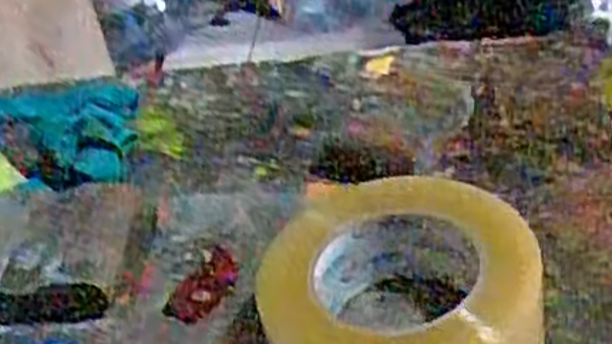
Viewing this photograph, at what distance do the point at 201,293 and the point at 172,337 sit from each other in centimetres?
2.8

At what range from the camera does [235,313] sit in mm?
514

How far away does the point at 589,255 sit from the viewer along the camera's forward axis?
0.510 meters

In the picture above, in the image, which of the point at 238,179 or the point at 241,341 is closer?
the point at 241,341

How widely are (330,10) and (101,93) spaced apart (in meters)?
1.349

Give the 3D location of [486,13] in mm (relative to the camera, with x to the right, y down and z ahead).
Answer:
(317, -279, 1754)

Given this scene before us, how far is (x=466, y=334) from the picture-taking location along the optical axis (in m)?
0.463

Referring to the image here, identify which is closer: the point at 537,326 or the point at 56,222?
the point at 537,326

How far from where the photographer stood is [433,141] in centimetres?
59.8

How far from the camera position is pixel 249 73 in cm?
69.4

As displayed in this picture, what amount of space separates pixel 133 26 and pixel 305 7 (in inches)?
13.60

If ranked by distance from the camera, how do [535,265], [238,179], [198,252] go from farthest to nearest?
[238,179], [198,252], [535,265]

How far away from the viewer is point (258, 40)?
2101 millimetres

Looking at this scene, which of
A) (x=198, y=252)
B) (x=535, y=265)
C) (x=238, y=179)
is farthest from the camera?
(x=238, y=179)

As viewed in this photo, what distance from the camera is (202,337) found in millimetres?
510

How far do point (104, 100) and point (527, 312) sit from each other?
33.3 centimetres

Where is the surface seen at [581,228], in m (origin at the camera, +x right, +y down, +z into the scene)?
(0.146, 0.030, 0.526)

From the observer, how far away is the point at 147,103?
677 mm

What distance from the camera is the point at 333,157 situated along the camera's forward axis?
60.6 centimetres

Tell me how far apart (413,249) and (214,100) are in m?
0.245

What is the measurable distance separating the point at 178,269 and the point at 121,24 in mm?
1430

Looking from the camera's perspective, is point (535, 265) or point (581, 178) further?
point (581, 178)

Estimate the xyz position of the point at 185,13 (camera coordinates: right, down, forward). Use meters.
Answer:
(-0.238, -0.314, 1.979)
